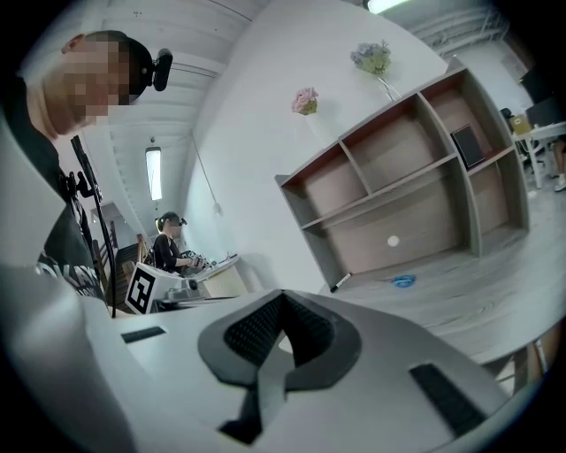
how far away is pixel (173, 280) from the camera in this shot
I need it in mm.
around 153 mm
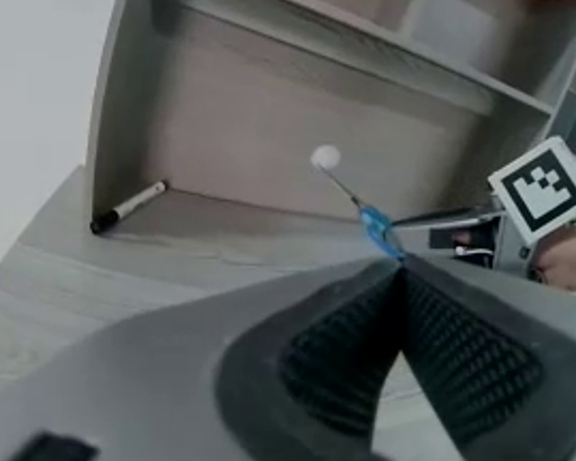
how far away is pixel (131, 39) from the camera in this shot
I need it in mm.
around 314 mm
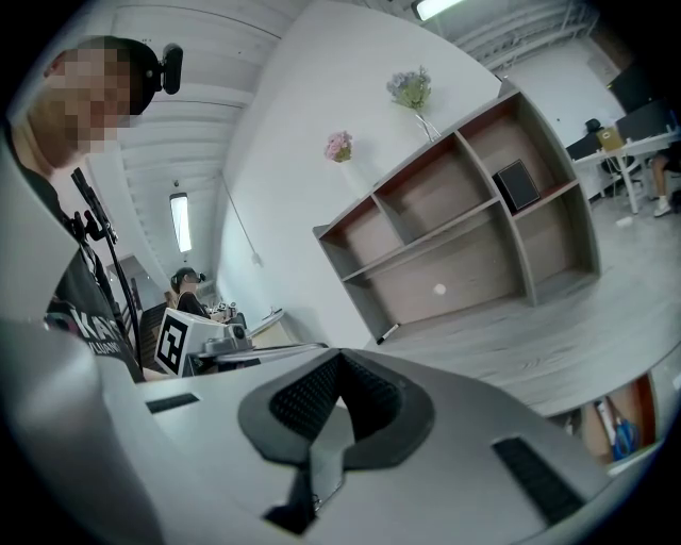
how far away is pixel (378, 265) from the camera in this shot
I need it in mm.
around 649 mm
